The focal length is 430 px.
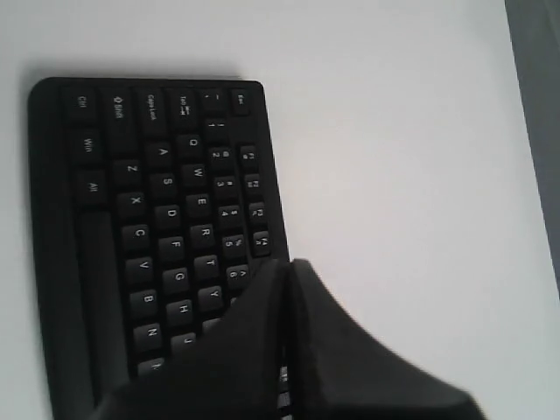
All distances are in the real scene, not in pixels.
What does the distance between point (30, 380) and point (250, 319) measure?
207 mm

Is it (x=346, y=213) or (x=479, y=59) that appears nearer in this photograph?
(x=346, y=213)

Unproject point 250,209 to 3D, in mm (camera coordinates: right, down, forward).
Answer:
(-19, 11, 275)

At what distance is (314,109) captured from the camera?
0.34 meters

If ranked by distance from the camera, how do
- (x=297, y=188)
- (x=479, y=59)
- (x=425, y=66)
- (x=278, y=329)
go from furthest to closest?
(x=479, y=59), (x=425, y=66), (x=297, y=188), (x=278, y=329)

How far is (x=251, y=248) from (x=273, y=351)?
202 mm

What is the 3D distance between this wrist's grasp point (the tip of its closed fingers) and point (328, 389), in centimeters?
6.5

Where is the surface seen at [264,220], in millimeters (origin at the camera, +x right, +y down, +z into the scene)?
(-10, 18, 278)

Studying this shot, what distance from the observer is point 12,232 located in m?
0.24

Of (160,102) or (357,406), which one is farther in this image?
(160,102)

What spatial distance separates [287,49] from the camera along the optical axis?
331 millimetres

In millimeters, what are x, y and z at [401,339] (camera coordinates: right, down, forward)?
(95, 115, 338)

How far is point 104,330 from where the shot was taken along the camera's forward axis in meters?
0.23

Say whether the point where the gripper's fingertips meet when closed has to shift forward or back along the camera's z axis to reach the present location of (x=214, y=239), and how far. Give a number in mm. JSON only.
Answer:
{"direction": "forward", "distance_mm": 145}

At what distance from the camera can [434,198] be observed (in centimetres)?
37.7

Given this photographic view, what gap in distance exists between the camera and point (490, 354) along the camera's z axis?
377 mm

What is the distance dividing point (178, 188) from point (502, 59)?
370 millimetres

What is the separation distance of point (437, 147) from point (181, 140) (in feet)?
0.78

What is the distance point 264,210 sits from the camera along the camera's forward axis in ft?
0.92

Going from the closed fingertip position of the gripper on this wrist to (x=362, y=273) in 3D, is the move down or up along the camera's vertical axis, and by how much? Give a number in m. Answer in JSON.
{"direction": "down", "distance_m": 0.029}

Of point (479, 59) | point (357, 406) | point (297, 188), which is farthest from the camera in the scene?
point (479, 59)

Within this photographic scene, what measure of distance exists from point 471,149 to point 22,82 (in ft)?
1.19

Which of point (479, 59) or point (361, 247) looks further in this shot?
point (479, 59)

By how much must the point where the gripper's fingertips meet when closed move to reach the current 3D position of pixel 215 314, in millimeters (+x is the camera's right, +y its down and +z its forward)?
(-40, 39, 138)

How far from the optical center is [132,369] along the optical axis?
0.23 m

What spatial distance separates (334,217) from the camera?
0.33 m

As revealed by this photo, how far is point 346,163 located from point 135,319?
0.19m
